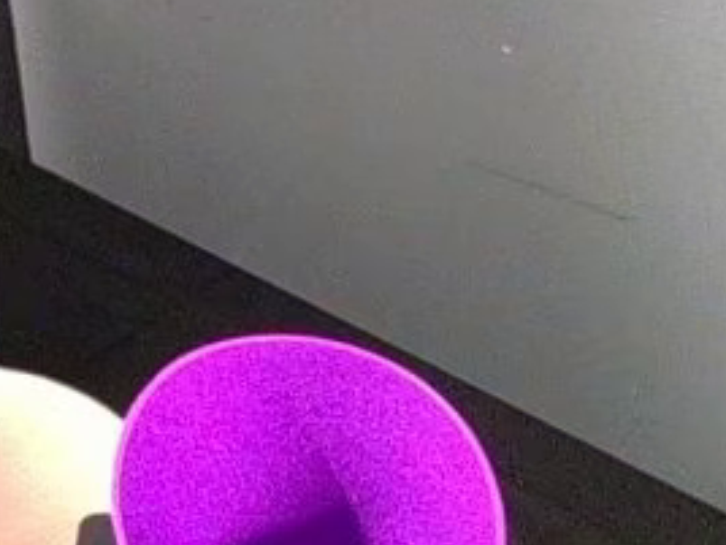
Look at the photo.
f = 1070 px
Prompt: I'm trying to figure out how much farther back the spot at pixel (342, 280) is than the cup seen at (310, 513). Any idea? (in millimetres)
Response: 738

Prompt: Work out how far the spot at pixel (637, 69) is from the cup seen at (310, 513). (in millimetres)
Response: 583

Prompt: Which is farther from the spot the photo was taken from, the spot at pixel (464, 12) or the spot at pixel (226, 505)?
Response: spot at pixel (464, 12)

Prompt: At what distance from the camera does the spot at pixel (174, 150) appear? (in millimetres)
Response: 957

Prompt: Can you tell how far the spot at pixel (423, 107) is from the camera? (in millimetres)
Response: 797

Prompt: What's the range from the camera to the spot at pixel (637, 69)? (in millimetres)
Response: 701

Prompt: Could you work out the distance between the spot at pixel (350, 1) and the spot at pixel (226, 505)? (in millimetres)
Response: 666

